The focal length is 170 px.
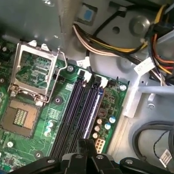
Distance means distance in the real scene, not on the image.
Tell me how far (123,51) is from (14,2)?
0.15 metres

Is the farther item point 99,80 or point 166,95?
point 166,95

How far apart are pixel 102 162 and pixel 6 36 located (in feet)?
0.63

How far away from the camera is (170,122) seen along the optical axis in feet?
0.77

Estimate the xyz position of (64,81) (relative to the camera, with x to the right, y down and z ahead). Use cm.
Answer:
(-2.9, -0.7, 21.6)

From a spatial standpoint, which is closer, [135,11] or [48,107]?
[48,107]

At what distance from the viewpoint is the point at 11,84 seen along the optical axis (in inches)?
8.00

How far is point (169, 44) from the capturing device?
0.18 meters

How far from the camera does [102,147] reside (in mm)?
211

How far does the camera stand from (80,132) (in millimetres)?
213

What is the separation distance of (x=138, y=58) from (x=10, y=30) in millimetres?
163

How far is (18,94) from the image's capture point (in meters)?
0.21

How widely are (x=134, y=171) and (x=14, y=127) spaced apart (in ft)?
0.53

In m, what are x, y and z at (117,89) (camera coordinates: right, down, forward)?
(0.038, 0.003, 0.225)

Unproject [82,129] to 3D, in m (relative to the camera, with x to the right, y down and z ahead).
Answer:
(-0.006, 0.053, 0.213)

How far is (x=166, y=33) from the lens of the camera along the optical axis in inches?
6.87

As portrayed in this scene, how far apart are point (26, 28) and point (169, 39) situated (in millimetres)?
137

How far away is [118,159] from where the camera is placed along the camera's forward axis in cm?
24.1

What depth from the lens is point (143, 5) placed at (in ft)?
0.77

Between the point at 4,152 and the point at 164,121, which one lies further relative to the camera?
the point at 164,121

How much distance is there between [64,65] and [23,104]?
70 mm
